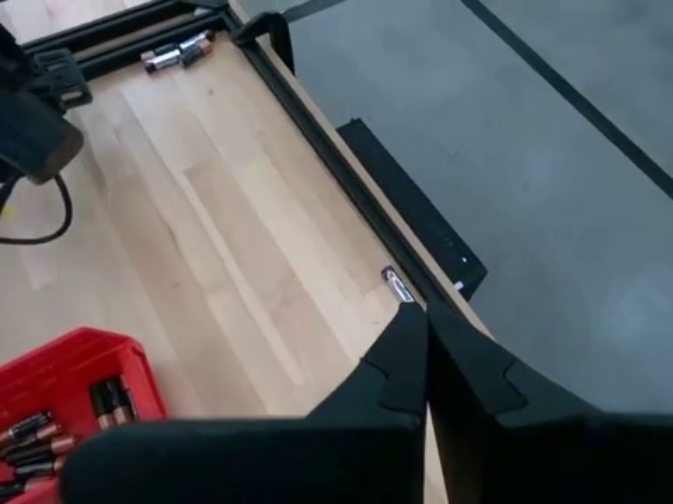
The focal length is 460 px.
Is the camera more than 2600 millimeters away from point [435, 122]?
Nope
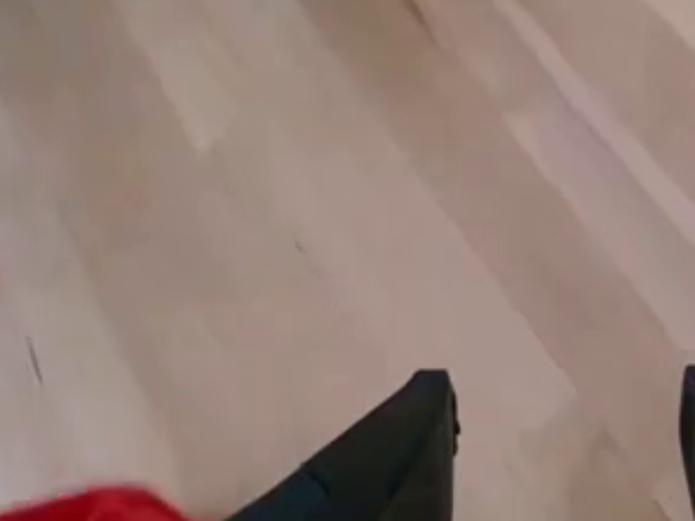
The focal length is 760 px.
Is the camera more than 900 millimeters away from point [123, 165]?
Nope
